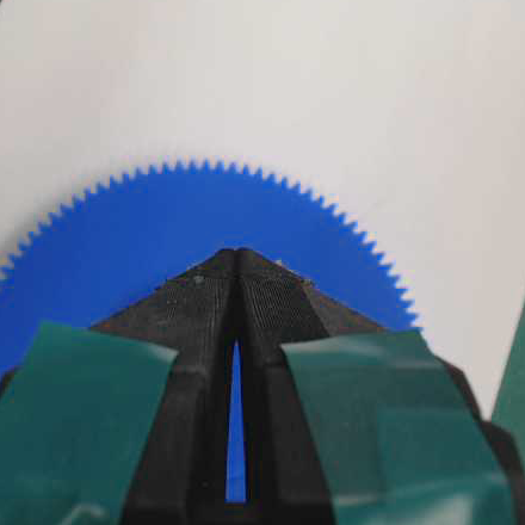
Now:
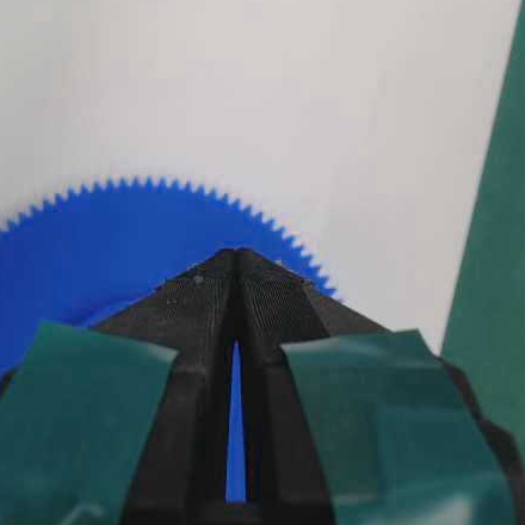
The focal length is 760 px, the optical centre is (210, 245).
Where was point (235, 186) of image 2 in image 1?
[292, 170]
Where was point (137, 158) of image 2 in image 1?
[192, 140]
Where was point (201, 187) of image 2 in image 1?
[259, 170]
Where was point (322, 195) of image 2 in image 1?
[382, 180]
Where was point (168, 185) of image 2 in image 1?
[225, 168]
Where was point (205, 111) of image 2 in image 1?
[262, 92]
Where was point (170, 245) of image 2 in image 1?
[226, 231]
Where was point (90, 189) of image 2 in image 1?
[144, 172]
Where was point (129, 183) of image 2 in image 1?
[185, 166]
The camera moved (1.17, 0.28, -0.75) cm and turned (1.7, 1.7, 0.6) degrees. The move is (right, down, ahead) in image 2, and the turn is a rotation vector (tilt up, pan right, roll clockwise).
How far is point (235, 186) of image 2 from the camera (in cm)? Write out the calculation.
In image 1: (292, 170)
Lens distortion: small
Without the rotation = (292, 170) rotated by (-1.7, -1.7, -0.6) degrees = (268, 192)
Disparity in x = 268 - 235 = 33 px
Pixels from centre = 268 - 210 = 58 px
Depth = (focal length * move right - pixels from centre * move ahead) / disparity = (760 * 1.17 - 58 * (-0.75)) / 33 = (889.2 - (-43.5)) / 33 = 932.7 / 33 = 28.3 cm
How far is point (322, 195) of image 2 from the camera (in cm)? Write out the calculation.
In image 1: (382, 180)
Lens distortion: small
Without the rotation = (382, 180) rotated by (-1.7, -1.7, -0.6) degrees = (358, 201)
Disparity in x = 358 - 322 = 36 px
Pixels from centre = 358 - 210 = 148 px
Depth = (focal length * move right - pixels from centre * move ahead) / disparity = (760 * 1.17 - 148 * (-0.75)) / 36 = (889.2 - (-111)) / 36 = 1000.2 / 36 = 27.8 cm
